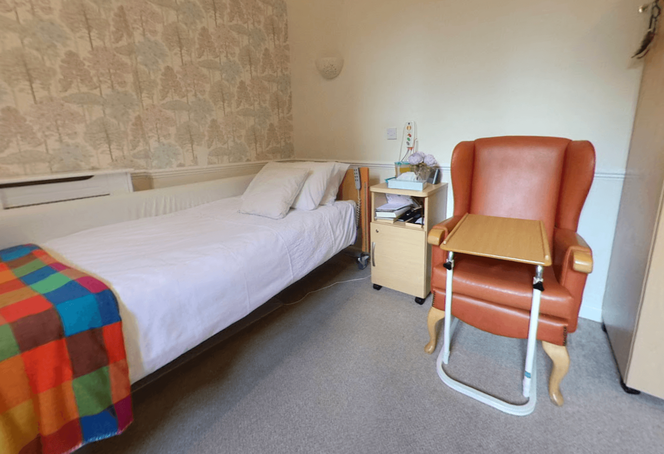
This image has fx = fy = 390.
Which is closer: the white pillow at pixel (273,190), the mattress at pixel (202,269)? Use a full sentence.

Of the white pillow at pixel (273,190) and the mattress at pixel (202,269), the camera is closer to the mattress.

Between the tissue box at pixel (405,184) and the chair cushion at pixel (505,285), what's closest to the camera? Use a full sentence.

Checking the tissue box at pixel (405,184) against the chair cushion at pixel (505,285), the one with less depth is the chair cushion.

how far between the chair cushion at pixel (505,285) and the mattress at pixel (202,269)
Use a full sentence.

The real-world distance between the chair cushion at pixel (505,285) and the mattress at pixel (202,269) is approximately 1.2 m.

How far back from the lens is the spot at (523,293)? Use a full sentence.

The range from the camera to the spot at (523,293) is 1.4 m.

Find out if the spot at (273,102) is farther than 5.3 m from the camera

no

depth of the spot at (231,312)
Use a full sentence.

The image puts the spot at (231,312) at a depth of 1.6 m.

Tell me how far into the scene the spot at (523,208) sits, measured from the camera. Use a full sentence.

The spot at (523,208) sits 1.8 m from the camera.

